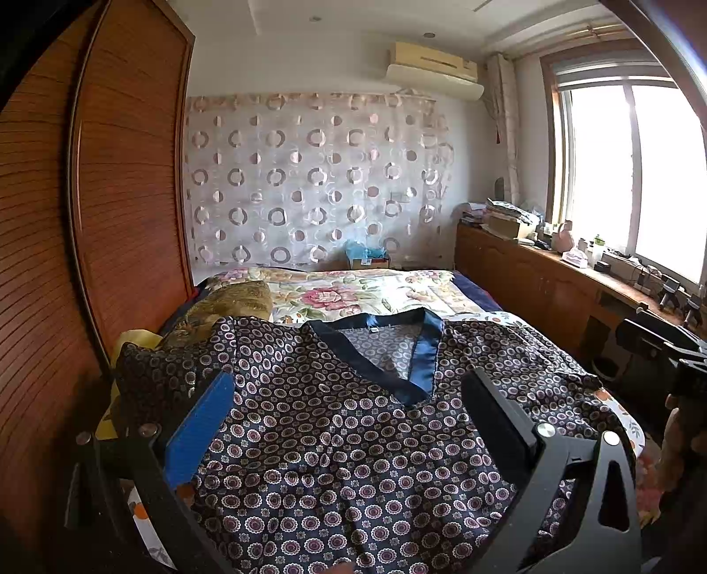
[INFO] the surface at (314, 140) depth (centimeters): 188
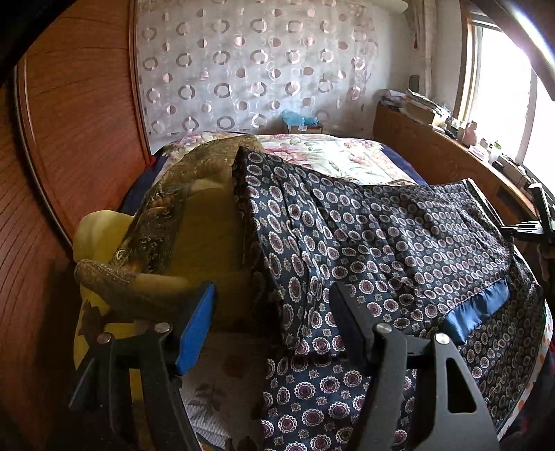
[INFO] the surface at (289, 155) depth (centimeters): 108
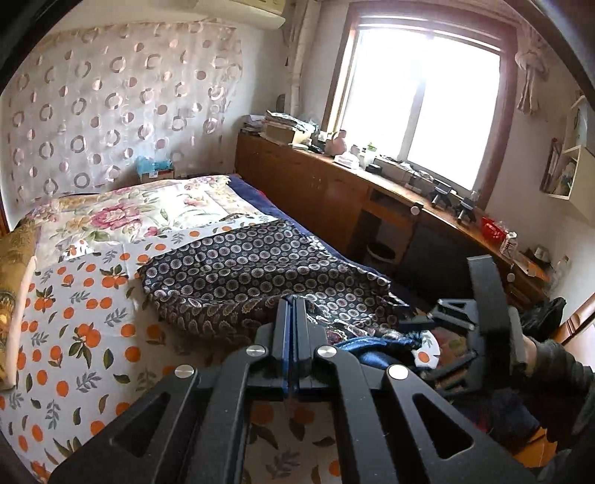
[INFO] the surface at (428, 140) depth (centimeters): 133
